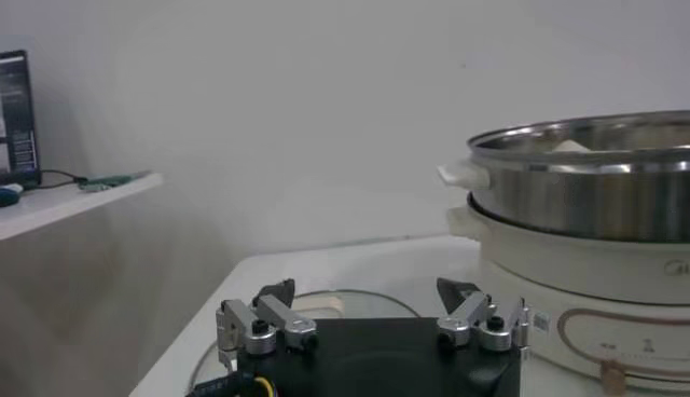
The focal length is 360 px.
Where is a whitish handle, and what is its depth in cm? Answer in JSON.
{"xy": [464, 174], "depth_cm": 38.1}
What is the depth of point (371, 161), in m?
0.709
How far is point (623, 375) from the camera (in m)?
0.301
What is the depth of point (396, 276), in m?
0.591
